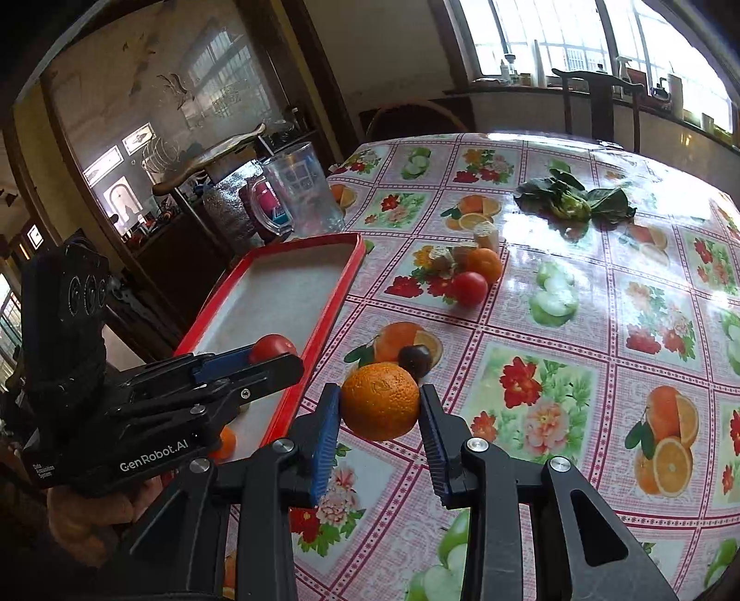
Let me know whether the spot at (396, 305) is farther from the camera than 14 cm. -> yes
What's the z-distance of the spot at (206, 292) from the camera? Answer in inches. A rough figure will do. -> 46 in
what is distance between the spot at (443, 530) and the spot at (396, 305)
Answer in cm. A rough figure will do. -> 21 cm
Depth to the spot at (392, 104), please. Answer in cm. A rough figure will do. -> 142 cm
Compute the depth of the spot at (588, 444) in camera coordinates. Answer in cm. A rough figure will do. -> 14 cm
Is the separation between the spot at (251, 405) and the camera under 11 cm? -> no
